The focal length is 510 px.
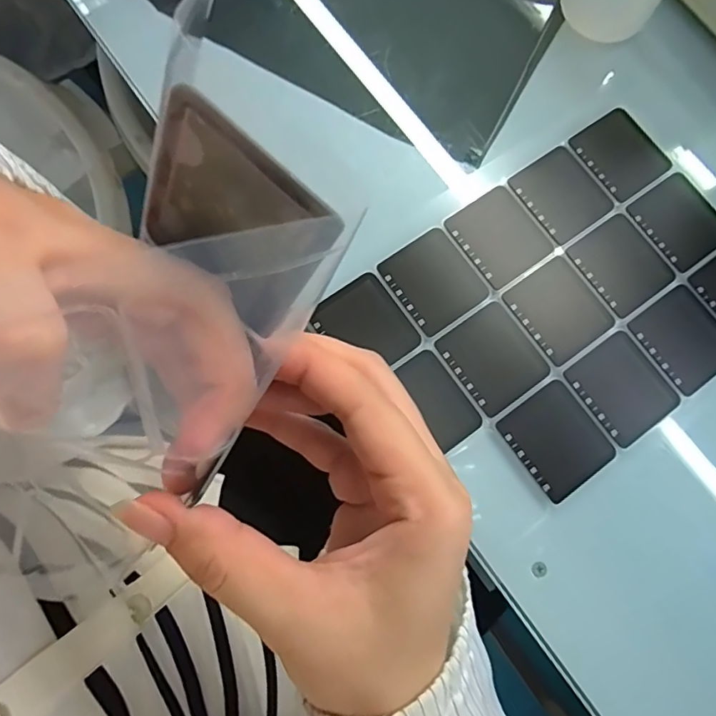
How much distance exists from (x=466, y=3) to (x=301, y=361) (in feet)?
1.651

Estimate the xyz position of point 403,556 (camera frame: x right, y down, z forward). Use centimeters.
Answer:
(1.3, 5.8, 15.2)

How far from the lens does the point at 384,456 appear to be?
157 millimetres

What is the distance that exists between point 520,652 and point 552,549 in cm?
35.5

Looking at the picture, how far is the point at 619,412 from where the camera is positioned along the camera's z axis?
12.01 inches

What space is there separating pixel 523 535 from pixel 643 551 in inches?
6.34

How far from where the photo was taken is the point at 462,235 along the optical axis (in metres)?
0.323

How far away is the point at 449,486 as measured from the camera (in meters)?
0.157

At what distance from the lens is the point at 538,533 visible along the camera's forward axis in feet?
2.438

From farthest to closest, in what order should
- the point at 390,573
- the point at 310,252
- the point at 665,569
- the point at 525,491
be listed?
1. the point at 665,569
2. the point at 525,491
3. the point at 390,573
4. the point at 310,252

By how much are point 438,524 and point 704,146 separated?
15.02 inches

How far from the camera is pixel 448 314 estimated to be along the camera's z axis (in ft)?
1.028

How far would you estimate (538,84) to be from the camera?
0.353 m

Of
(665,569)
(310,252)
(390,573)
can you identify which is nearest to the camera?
(310,252)

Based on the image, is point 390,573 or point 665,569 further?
point 665,569

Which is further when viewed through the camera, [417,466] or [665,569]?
[665,569]

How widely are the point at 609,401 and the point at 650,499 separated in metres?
0.447

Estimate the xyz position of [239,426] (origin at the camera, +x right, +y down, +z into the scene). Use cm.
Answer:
(-3.3, 1.9, 14.3)

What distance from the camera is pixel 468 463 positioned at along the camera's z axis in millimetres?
296

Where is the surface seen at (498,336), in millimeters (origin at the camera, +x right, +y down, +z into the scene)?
(85, -13, 311)

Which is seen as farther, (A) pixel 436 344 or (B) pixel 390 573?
(A) pixel 436 344

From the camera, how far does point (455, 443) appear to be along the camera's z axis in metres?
0.298

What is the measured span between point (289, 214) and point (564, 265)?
251 millimetres
